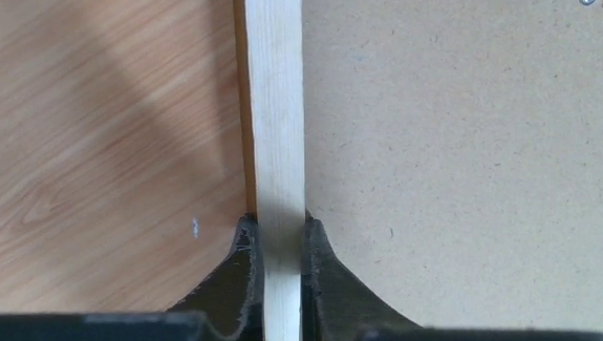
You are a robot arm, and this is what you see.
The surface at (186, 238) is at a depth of 0.15 metres.
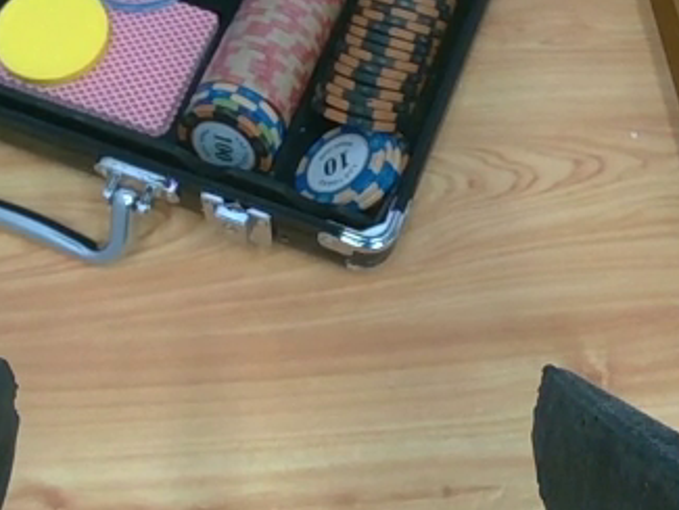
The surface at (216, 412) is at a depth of 0.35 metres.
